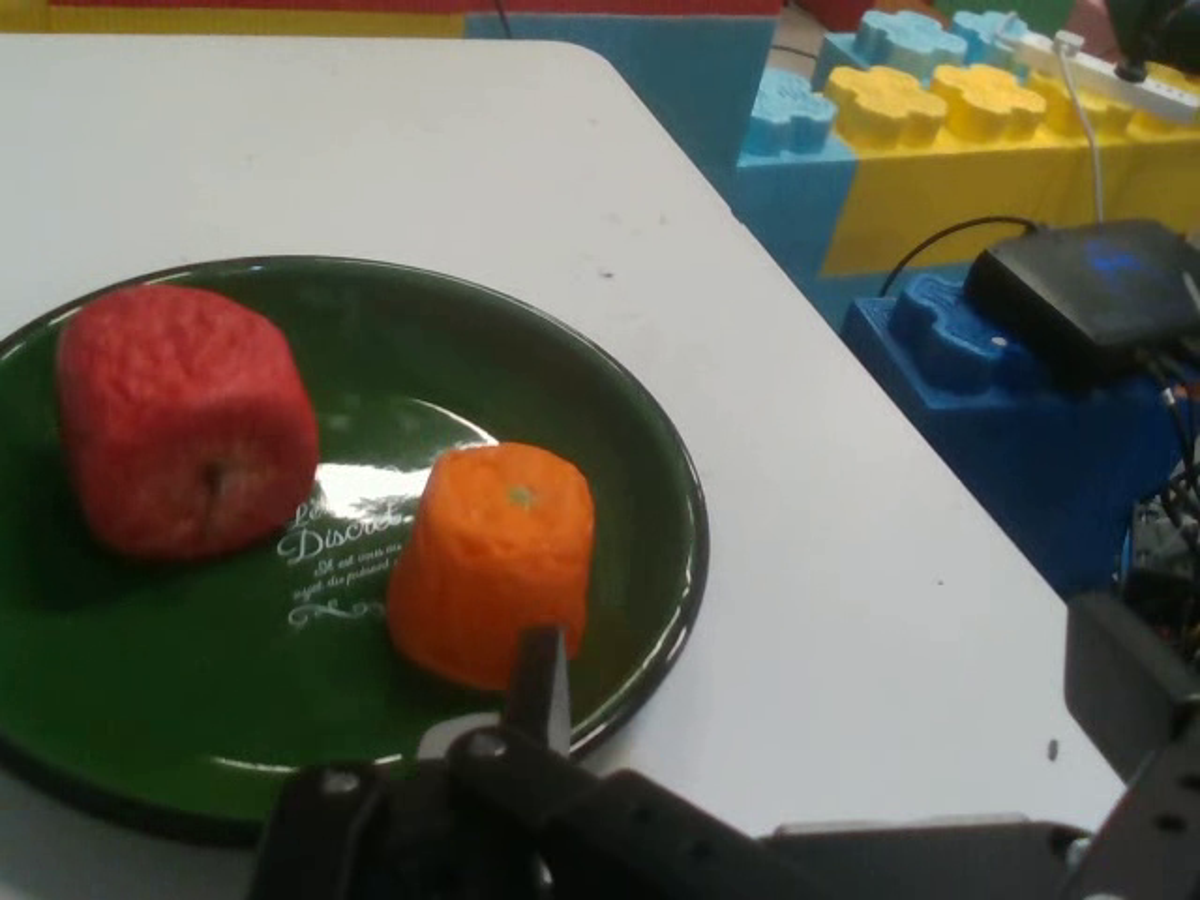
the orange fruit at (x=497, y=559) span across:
5.2 cm
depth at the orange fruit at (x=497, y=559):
29.4 cm
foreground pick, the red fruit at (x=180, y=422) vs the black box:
the red fruit
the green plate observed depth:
40.7 cm
